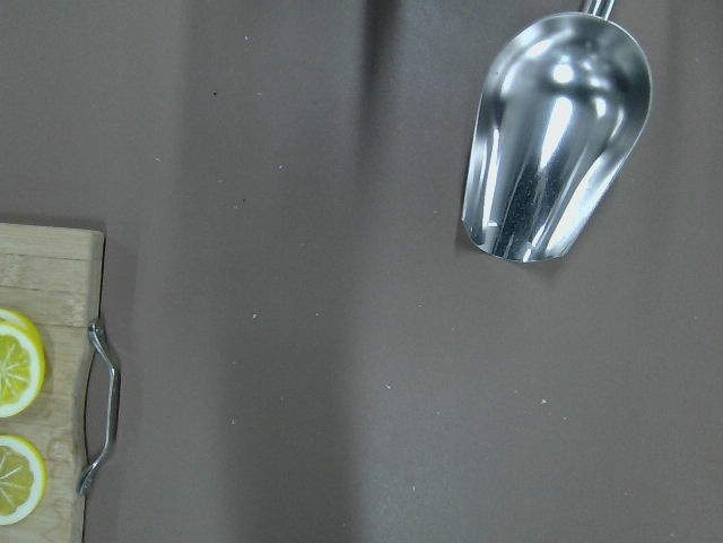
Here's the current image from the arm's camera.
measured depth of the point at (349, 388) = 0.346 m
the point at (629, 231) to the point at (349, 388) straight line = 0.208 m
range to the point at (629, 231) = 0.336 m
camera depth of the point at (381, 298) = 0.345 m
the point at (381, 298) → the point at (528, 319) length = 0.096 m
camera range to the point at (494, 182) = 0.321 m
